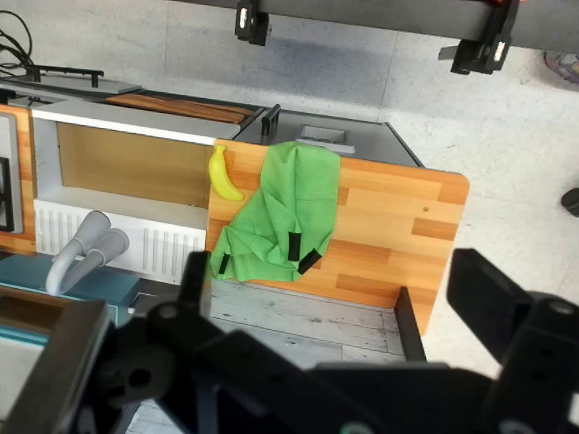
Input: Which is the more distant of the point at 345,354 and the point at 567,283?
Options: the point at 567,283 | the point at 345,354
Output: the point at 567,283
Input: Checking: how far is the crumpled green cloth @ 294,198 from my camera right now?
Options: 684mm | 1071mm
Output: 684mm
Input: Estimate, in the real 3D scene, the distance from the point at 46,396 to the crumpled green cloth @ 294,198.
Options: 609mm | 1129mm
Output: 609mm
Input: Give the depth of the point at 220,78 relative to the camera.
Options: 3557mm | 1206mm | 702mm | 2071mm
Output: 1206mm
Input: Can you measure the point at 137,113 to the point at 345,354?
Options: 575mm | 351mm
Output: 575mm
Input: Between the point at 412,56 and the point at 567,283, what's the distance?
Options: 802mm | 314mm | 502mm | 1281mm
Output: 802mm
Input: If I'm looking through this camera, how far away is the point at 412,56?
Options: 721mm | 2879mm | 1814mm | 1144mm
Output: 1144mm
